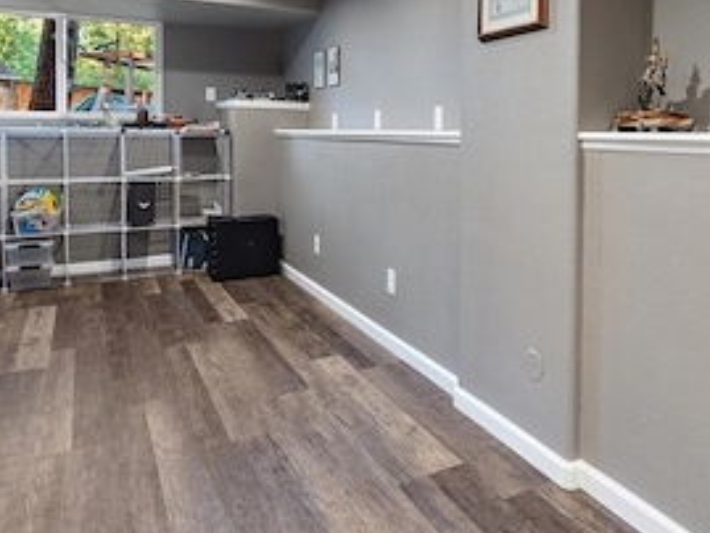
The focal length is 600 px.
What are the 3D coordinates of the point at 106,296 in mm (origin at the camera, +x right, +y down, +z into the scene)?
(-1600, 124, 4673)

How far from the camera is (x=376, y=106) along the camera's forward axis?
3.79 m

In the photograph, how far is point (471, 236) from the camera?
94.0 inches

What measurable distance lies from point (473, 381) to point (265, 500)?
0.87 metres

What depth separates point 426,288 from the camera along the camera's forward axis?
9.76 feet

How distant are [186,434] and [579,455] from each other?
58.0 inches

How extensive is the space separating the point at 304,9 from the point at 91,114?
6.57 feet

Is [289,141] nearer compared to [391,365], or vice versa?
[391,365]

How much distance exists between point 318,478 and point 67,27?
4542mm

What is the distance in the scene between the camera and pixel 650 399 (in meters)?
1.71

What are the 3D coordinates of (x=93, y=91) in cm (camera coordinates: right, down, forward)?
(-209, -154, 538)

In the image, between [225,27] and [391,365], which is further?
[225,27]

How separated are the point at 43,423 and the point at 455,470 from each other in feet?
5.37

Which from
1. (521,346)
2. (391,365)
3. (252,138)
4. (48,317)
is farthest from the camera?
(252,138)

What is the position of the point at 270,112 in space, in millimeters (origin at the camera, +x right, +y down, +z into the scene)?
(-640, -1326, 5075)

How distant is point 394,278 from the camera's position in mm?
3281

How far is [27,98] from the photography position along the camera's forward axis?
5.29 m

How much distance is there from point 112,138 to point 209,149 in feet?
2.43

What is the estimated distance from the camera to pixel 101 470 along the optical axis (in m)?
2.41

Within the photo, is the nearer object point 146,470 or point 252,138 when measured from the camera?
point 146,470

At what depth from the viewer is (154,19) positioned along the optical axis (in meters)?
5.24

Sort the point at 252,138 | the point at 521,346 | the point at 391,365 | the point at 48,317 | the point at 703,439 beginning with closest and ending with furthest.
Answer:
the point at 703,439 → the point at 521,346 → the point at 391,365 → the point at 48,317 → the point at 252,138

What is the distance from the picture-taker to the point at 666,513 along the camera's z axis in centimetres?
172
